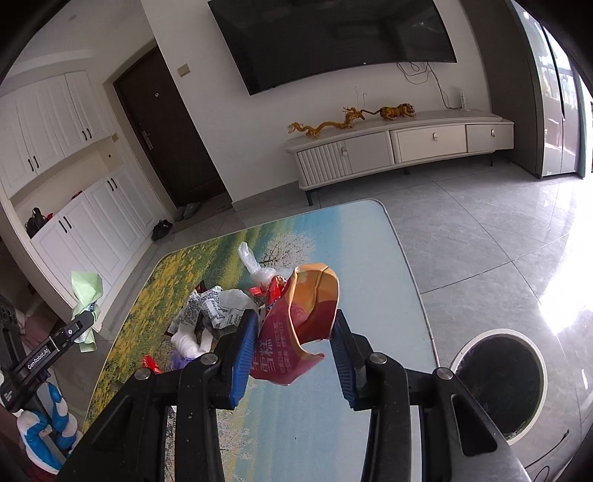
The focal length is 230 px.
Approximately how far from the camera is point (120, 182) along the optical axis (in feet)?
5.817

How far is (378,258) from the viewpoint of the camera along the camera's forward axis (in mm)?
305

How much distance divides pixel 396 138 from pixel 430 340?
1346 mm

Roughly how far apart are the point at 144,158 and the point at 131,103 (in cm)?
73.5

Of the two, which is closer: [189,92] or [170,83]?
[189,92]

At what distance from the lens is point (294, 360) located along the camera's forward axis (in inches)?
3.88

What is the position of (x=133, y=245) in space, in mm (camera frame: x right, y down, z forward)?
(-1610, -131, 1905)

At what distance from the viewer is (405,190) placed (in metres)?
1.251

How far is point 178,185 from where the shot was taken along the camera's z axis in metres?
2.304

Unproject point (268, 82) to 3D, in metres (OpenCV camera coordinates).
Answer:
(-0.155, -1.117, 1.129)

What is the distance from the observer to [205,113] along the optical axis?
1.311 m

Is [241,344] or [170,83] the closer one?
[241,344]

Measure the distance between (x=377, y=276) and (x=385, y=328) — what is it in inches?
3.08

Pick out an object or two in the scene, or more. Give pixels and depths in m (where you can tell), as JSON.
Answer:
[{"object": "printed white wrapper", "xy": [211, 308], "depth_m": 0.269}, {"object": "clear plastic bag", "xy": [252, 264]}, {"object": "round black-lined bin", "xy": [498, 381]}, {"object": "table", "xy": [371, 260], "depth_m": 0.308}, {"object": "white TV cabinet", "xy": [400, 146], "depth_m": 1.180}]

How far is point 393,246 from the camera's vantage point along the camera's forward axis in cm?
31.3

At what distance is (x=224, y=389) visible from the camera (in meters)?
0.065

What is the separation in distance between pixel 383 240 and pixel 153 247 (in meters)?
2.366

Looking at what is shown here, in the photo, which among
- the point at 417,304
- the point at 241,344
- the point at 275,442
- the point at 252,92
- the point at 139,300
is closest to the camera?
the point at 241,344
